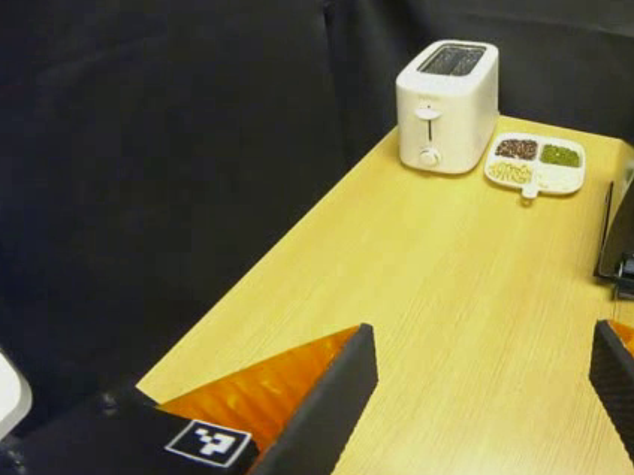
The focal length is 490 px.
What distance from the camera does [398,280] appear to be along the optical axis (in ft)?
1.70

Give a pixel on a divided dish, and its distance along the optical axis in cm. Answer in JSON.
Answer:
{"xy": [536, 163], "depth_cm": 61.5}

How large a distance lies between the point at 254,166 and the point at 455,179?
1.373 feet

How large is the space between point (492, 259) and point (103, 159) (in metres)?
0.59

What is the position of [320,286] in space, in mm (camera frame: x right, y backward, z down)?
(2, -525, 60)

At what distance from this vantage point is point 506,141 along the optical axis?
66.4 centimetres

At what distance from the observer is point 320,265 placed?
54.8 cm

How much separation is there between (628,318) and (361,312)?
0.28m

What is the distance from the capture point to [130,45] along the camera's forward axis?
2.081ft

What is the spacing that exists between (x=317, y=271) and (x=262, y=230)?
47.5cm

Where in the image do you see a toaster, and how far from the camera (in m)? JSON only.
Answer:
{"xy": [447, 105], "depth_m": 0.564}

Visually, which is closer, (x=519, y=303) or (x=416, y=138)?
(x=519, y=303)

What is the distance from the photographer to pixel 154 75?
2.258 ft

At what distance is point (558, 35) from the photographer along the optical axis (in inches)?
26.83

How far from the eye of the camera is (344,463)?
372 mm

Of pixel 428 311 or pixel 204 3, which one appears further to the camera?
pixel 204 3

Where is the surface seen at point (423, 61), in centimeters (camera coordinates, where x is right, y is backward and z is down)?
(14.4, -62.2, -28.2)

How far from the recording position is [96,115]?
65.6 cm

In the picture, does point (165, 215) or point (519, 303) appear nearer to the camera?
point (519, 303)
